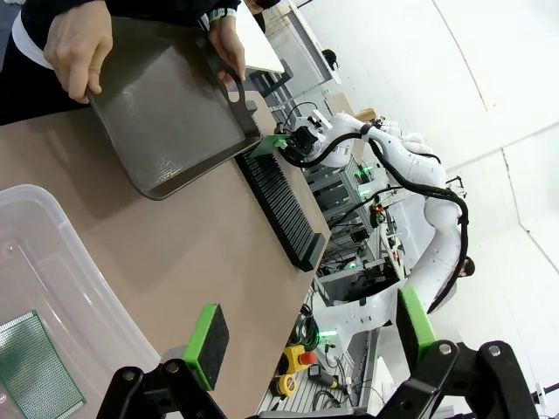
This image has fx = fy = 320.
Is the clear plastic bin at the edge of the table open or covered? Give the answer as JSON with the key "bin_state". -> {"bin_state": "open"}
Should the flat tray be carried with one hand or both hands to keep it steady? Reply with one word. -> Both
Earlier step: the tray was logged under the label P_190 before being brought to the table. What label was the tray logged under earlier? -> The tray was logged under the label P_190.
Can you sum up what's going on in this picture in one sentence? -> A person holds a flat grey tray over a brown table with a black slotted rack and a clear plastic bin on it, while a white robot arm stands on the far side and green-tipped gripper fingers show in the foreground.
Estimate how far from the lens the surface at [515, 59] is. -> around 9.6 feet
